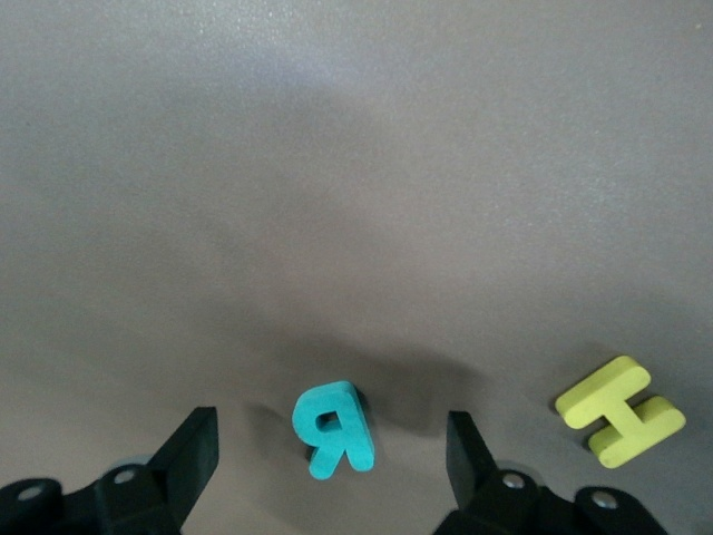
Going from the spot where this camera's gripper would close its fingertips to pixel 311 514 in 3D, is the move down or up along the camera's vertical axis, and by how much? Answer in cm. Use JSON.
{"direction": "down", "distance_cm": 3.6}

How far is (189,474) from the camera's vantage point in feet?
0.427

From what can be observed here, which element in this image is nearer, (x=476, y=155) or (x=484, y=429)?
(x=476, y=155)

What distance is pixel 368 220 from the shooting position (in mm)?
144

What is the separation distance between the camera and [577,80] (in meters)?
0.130

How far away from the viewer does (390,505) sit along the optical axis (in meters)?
0.171

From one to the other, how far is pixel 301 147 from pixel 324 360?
0.075 m

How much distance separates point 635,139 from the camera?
132 mm

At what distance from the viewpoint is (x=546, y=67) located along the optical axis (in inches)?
5.09

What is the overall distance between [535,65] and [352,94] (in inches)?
2.20

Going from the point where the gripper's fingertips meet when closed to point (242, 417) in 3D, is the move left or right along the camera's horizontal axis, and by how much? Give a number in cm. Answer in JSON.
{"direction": "left", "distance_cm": 3.5}

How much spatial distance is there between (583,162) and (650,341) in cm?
6.7

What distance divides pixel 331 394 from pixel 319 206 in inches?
2.58

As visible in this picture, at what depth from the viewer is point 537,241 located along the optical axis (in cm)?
14.2

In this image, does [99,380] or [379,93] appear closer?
[379,93]

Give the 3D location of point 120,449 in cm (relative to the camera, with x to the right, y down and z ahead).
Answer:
(-9.7, 7.2, 17.4)

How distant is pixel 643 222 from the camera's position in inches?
5.44

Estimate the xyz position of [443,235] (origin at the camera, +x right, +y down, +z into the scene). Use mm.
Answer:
(28, -12, 144)

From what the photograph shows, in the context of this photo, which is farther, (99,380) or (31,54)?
(99,380)

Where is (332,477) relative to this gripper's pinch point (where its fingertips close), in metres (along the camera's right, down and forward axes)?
(-0.001, 0.019, 0.006)

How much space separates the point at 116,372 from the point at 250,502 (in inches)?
2.93

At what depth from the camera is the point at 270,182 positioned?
5.66 inches

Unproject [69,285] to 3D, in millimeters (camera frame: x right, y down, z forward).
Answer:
(-107, 5, 158)

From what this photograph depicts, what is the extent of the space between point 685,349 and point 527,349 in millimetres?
53

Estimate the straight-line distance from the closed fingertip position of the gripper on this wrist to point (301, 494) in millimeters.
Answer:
31
